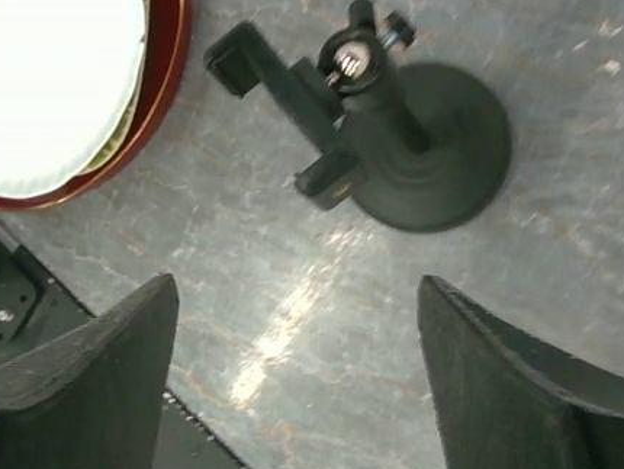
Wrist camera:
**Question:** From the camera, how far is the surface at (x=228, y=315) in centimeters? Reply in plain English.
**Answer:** The camera is 41.5cm from the surface at (x=228, y=315).

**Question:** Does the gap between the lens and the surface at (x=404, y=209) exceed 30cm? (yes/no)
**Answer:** Yes.

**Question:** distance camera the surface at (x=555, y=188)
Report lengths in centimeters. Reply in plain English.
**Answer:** It's 34.7cm away.

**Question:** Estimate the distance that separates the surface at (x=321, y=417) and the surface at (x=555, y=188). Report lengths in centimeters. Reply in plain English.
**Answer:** 21.1cm or so.

